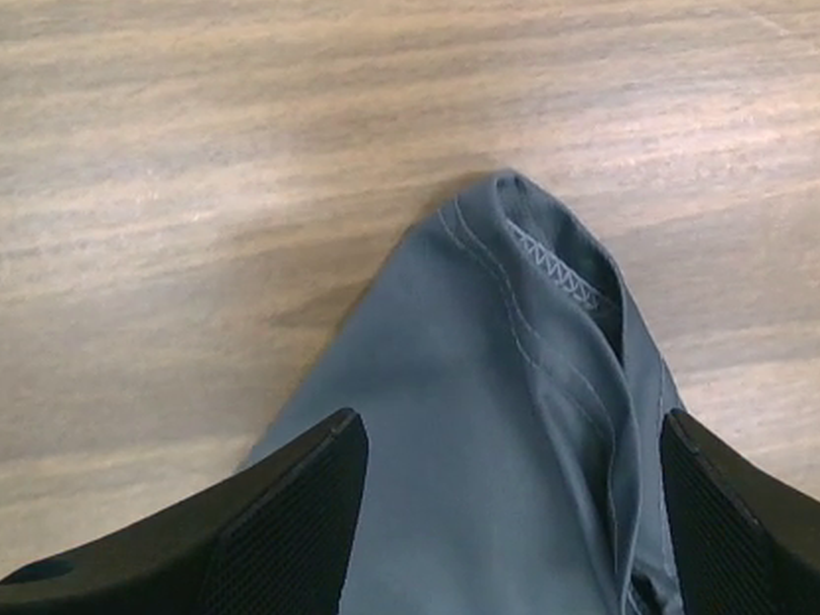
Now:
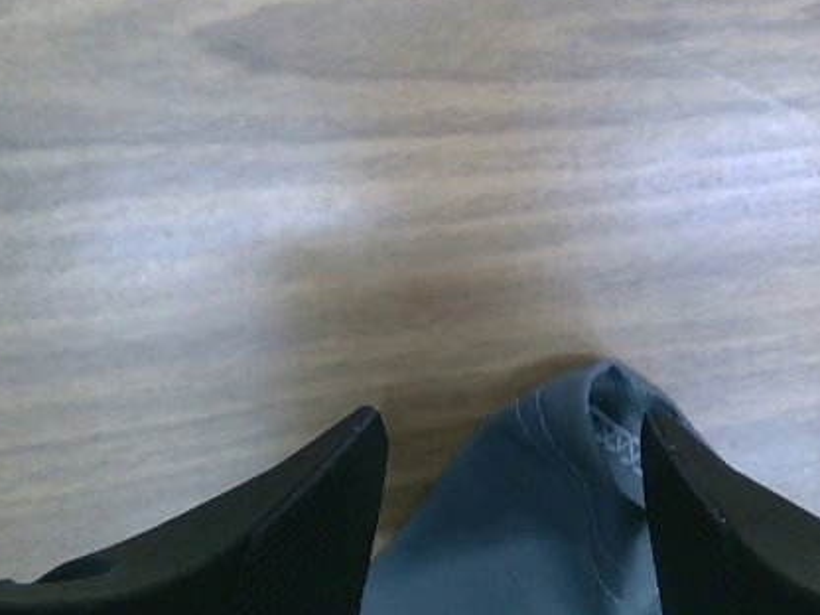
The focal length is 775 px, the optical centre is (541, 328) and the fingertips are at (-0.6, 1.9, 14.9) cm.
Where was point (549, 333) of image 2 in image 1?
[465, 152]
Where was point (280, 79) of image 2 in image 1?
out of view
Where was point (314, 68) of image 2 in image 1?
out of view
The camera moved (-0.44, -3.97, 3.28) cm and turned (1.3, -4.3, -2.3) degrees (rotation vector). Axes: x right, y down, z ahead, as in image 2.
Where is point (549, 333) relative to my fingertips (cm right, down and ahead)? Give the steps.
Same point in image 1: (465, 152)
Lens distortion: small
Corrected for the turn = (465, 152) rotated by (-1.3, 4.3, 2.3) degrees = (530, 169)
Disparity in y = 169 - 333 = -164 px
Pixels from centre = 169 - 328 = -159 px
Depth = (focal length · move down - pixels from centre · move ahead) / disparity = (775 · (-3.97) - (-159) · 3.28) / (-164) = (-3076.75 - (-521.52)) / (-164) = -2555.23 / (-164) = 15.6 cm
Right of the camera = (x - centre x) · depth / focal length = (549 - 541) · 15.6 / 775 = 0.2 cm
Down from the camera = (y - centre y) · depth / focal length = (333 - 328) · 15.6 / 775 = 0.1 cm
From the fingertips = (right, down, depth) - fingertips = (0.2, 0.1, 15.6) - (-0.6, 1.9, 14.9) = (0.8, -1.8, 0.7) cm
Between the fingers? no
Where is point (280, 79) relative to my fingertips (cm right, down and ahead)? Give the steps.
Same point in image 1: out of view, so can't triangulate
Estimated depth ≈ 13.9 cm
Right of the camera = (x - centre x) · depth / focal length = (280 - 541) · 13.9 / 775 = -4.7 cm
Down from the camera = (y - centre y) · depth / focal length = (79 - 328) · 13.9 / 775 = -4.5 cm
From the fingertips = (right, down, depth) - fingertips = (-4.7, -4.5, 13.9) - (-0.6, 1.9, 14.9) = (-4.1, -6.4, -1.0) cm
Between the fingers? no
